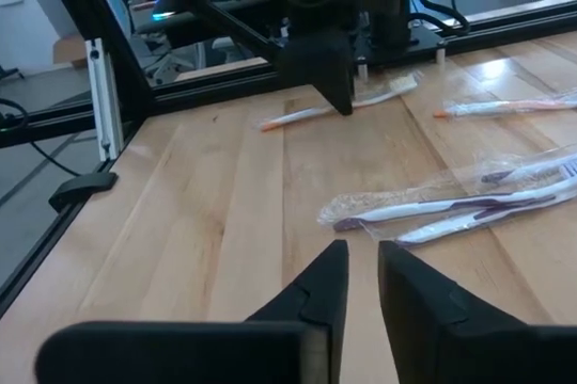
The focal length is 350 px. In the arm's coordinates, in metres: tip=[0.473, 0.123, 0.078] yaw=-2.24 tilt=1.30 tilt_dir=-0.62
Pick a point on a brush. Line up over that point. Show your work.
Brush: pixel (307, 112)
Where the gripper would land: (392, 383)
Error right in the picture ≈ -0.059 m
Error up in the picture ≈ 0.300 m
Picture right, in the arm's axes = (cos(yaw), sin(yaw)) = (cos(-2.24), sin(-2.24)) = (-0.620, -0.784)
Picture up, in the arm's axes = (-sin(yaw), cos(yaw)) = (0.784, -0.620)
Move = error right × picture right + error up × picture up = -0.059 × (-0.620, -0.784) + 0.300 × (0.784, -0.620) = (0.272, -0.140) m
Goal = tip + move = (0.473, 0.123) + (0.272, -0.140) = (0.745, -0.017) m
Length of the move = √(0.272² + (-0.140)²) = 0.306 m
Lined up before the move (within 0.02 m)? 0.306 ≥ 0.02, so no
